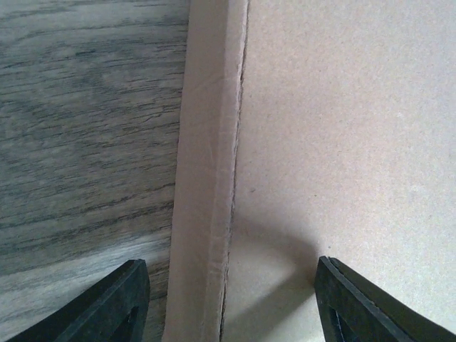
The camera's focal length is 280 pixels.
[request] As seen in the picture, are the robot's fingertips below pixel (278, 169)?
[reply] Yes.
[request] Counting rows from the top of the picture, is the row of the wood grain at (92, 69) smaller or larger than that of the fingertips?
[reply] The row number is smaller for the wood grain at (92, 69).
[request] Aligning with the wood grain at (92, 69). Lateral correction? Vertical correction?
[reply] Just 2.4 inches to the left and 2.4 inches up.
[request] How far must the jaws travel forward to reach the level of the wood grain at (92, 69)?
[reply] 2.3 inches in the pointing direction.
